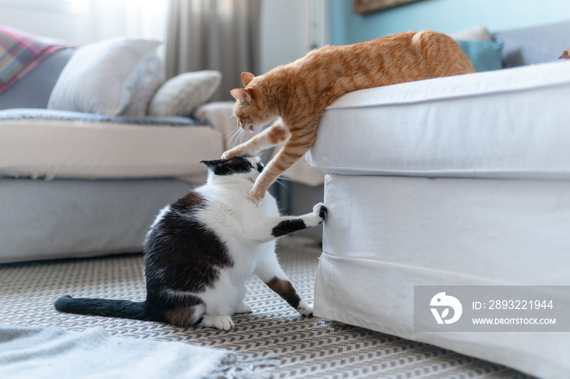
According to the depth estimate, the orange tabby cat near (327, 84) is 1.68 metres from the camera.
